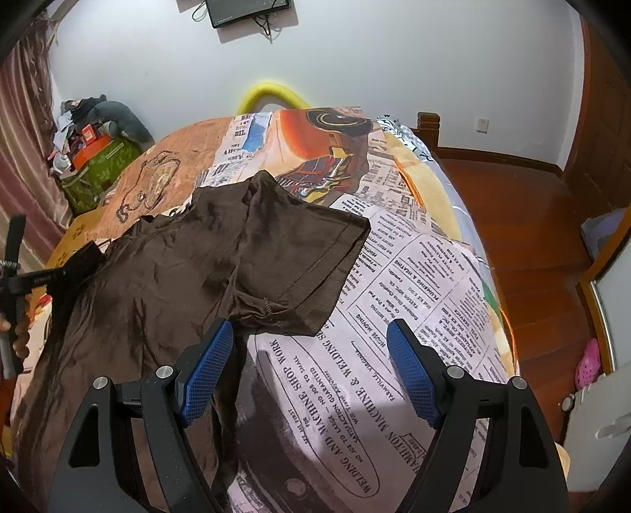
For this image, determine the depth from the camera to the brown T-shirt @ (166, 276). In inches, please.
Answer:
approximately 8.0 in
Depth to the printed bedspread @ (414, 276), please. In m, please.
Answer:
approximately 0.152 m
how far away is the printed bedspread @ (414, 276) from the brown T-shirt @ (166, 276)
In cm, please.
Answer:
approximately 21.2 cm
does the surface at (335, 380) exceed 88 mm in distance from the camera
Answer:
yes
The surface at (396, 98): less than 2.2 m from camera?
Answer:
yes
